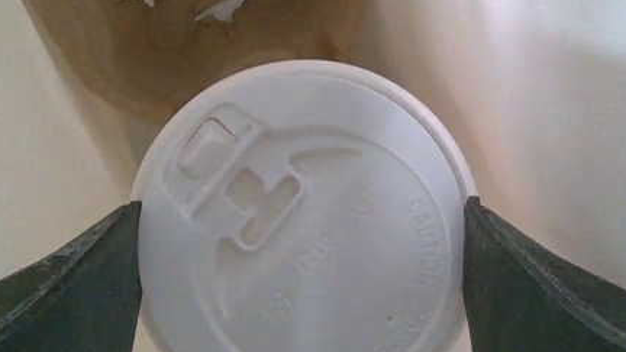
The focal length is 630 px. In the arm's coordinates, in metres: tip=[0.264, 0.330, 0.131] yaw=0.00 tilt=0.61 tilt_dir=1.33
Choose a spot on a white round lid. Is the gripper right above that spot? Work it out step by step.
White round lid: pixel (302, 184)
Where the gripper would land: (302, 218)
Gap right in the image ≈ 0.000 m
Gap up in the image ≈ 0.010 m
Image right, in the arm's axes = (cos(yaw), sin(yaw)) = (cos(0.00), sin(0.00)) = (1.000, 0.000)
Image up, in the arm's axes = (-sin(yaw), cos(yaw)) = (0.000, 1.000)
Move = gap right × image right + gap up × image up = 0.000 × (1.000, 0.000) + 0.010 × (0.000, 1.000) = (0.000, 0.010) m
Goal = tip + move = (0.264, 0.330) + (0.000, 0.010) = (0.264, 0.340) m
Length of the move = √(0.000² + 0.010²) = 0.010 m
Lined up (within 0.02 m)? 0.010 < 0.02, so yes
